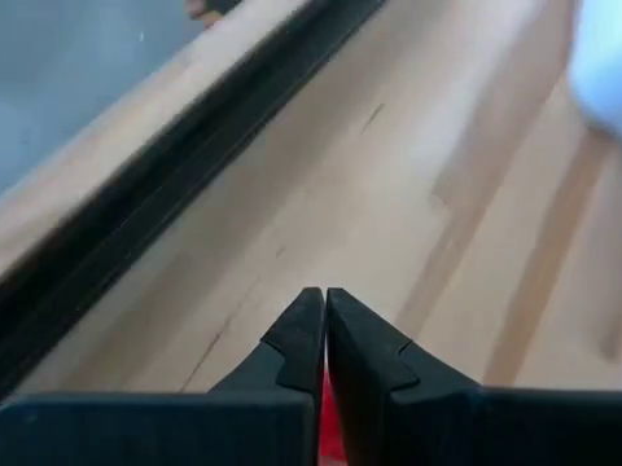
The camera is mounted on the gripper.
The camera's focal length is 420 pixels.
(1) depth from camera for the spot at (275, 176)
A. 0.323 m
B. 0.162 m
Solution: B. 0.162 m
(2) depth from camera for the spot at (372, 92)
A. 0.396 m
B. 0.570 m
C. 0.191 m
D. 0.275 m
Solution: C. 0.191 m
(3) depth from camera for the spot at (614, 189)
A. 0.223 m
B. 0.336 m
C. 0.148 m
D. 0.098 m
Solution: A. 0.223 m
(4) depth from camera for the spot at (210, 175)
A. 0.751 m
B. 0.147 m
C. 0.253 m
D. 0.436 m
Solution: B. 0.147 m
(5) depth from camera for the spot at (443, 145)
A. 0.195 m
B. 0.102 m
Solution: A. 0.195 m
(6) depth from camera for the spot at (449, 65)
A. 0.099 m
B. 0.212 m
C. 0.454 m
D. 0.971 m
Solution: B. 0.212 m
